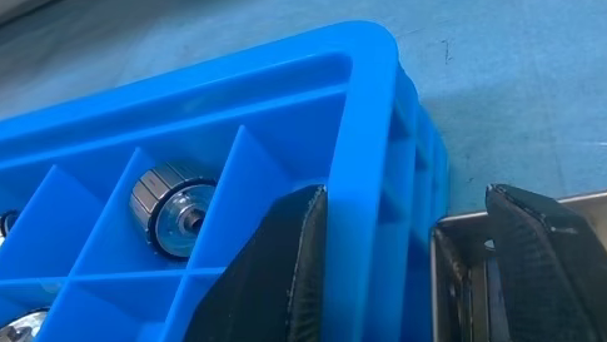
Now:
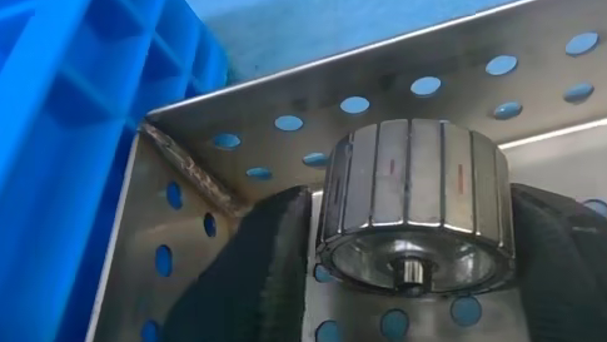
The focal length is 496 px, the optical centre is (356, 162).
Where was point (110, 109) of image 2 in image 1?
[403, 211]
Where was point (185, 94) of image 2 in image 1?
[431, 188]
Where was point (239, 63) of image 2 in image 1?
[451, 150]
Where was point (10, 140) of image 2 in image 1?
[366, 250]
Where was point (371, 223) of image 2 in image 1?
moved
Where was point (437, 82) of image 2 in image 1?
moved
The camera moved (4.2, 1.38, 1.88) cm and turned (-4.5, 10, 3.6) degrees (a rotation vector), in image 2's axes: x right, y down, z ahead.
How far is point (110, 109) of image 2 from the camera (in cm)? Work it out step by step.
Match in image 1: (403, 211)
Lens distortion: small
Without the rotation = (403, 211) rotated by (4.5, -10, -3.6) degrees = (318, 171)
Shift in x = 318 - 110 = 208 px
Pixels from centre = 318 - 356 = -38 px
Depth = (focal length * move right - pixels from centre * move ahead) / shift = (496 * 4.2 - (-38) * 1.88) / 208 = (2083.2 - (-71.44)) / 208 = 2154.64 / 208 = 10.4 cm
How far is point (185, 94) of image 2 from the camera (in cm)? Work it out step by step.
Match in image 1: (431, 188)
Lens distortion: small
Without the rotation = (431, 188) rotated by (4.5, -10, -3.6) degrees = (344, 147)
Shift in x = 344 - 185 = 159 px
Pixels from centre = 344 - 356 = -12 px
Depth = (focal length * move right - pixels from centre * move ahead) / shift = (496 * 4.2 - (-12) * 1.88) / 159 = (2083.2 - (-22.56)) / 159 = 2105.76 / 159 = 13.2 cm
